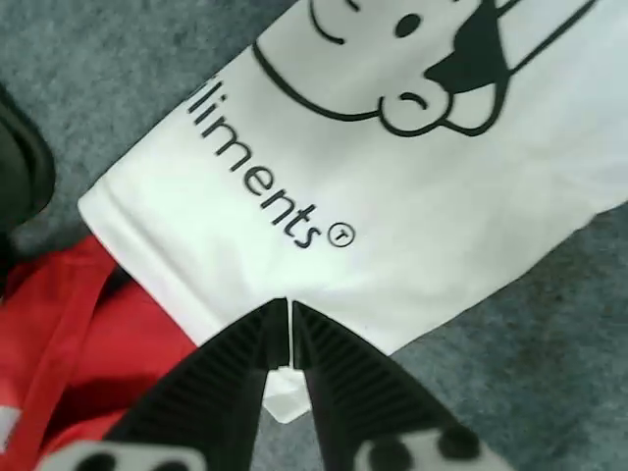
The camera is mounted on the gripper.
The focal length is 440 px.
What's nearer the camera in this picture, point (483, 398) or point (355, 101)? Tell me briefly.

Point (355, 101), I think.

Find the depth of point (544, 321). Report lengths in centimeters. Tell me briefly.

Roughly 20.3 cm from the viewpoint.

Give the depth of point (402, 72) relative to the camera. Report lengths in centimeters. Tell me briefly.

18.0 cm.

what is distance of point (296, 284) to the camera
Report lengths in centimeters. Tell me briefly.

I'd estimate 20.1 cm.

Depth of point (23, 31) from the viewer? Report lengths in centimeters. Tell me briefly.

Roughly 18.9 cm.

